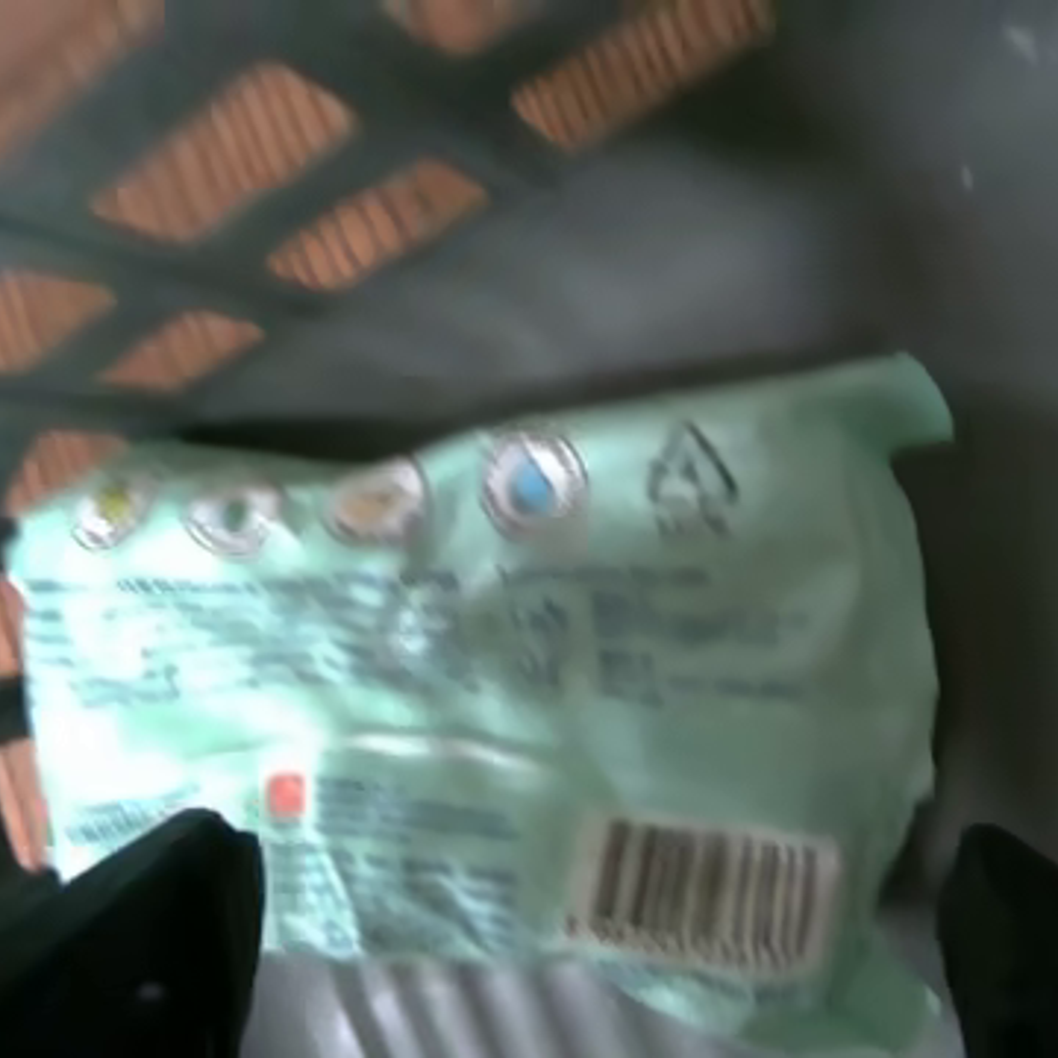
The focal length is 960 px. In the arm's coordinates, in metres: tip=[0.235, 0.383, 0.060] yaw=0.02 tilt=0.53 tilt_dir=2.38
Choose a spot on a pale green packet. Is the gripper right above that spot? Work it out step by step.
Pale green packet: pixel (518, 662)
Where the gripper would land: (623, 829)
Offset right in the image ~ -0.013 m
Offset up in the image ~ 0.017 m
Image right, in the arm's axes = (cos(yaw), sin(yaw)) = (cos(0.02), sin(0.02)) = (1.000, 0.020)
Image up, in the arm's axes = (-sin(yaw), cos(yaw)) = (-0.020, 1.000)
Move = offset right * image right + offset up * image up = -0.013 * (1.000, 0.020) + 0.017 * (-0.020, 1.000) = (-0.013, 0.017) m
Goal = tip + move = (0.235, 0.383) + (-0.013, 0.017) = (0.222, 0.400) m
Distance to move = sqrt((-0.013)**2 + 0.017**2) = 0.021 m
Lined up (within 0.02 m)? 0.021 >= 0.02, so no
